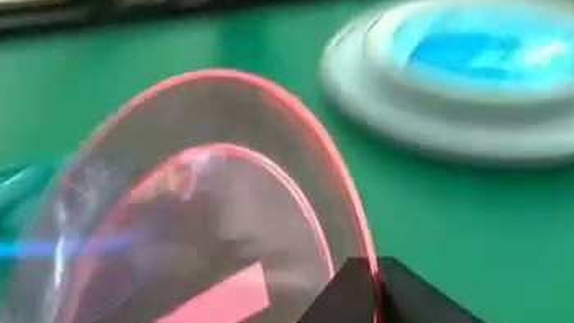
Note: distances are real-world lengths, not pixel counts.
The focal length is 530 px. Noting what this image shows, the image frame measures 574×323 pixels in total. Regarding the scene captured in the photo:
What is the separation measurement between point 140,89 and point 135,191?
1.086ft

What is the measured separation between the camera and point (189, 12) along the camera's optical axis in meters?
0.606

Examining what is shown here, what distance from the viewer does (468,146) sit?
34.1cm

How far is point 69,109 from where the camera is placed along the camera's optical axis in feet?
1.533

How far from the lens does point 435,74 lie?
15.53 inches

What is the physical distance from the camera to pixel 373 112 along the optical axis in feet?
1.250

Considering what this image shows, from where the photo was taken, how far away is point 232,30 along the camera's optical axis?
57.5cm

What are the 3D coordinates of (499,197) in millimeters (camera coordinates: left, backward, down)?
(-135, -330, 23)

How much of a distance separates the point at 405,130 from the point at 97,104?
0.881 ft

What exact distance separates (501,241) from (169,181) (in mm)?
212

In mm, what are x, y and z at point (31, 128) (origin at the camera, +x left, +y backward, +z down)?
(208, -448, -26)

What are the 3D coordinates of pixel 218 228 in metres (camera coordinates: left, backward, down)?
(0.019, -0.152, 0.019)

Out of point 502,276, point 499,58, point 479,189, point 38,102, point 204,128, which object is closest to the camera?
point 204,128

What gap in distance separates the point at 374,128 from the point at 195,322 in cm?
27.2

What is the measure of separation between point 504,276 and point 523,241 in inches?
1.20

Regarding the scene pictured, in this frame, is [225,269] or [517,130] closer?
[225,269]

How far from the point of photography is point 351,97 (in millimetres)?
396

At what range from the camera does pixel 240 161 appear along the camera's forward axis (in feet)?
0.517

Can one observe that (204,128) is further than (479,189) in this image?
No

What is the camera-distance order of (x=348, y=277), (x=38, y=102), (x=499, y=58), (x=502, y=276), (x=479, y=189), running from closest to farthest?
(x=348, y=277) < (x=502, y=276) < (x=479, y=189) < (x=499, y=58) < (x=38, y=102)

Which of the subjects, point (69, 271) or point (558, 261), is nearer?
point (69, 271)

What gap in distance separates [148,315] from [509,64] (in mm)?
342

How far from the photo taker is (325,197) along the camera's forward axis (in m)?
0.139
